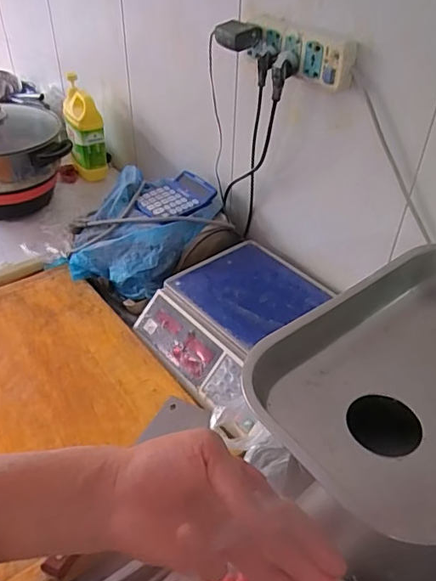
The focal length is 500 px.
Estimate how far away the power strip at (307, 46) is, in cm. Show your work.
Opposite edges: (250, 22), (356, 53)
Real size ≈ 17.4 cm
Size in pixels = √((356 - 250)² + (53 - 22)²) = 110 px
Depth = focal length × real size / size in pixels = 500 × 17.4 / 110 = 79.1 cm
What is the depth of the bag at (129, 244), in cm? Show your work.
Opposite edges: (53, 265), (218, 202)
Real size ≈ 36.8 cm
Size in pixels = √((218 - 53)² + (265 - 202)²) = 177 px
Depth = focal length × real size / size in pixels = 500 × 36.8 / 177 = 104.0 cm
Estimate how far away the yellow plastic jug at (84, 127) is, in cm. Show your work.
Opposite edges: (73, 72), (95, 181)
Real size ≈ 29.8 cm
Size in pixels = √((95 - 73)² + (181 - 72)²) = 111 px
Depth = focal length × real size / size in pixels = 500 × 29.8 / 111 = 134.2 cm
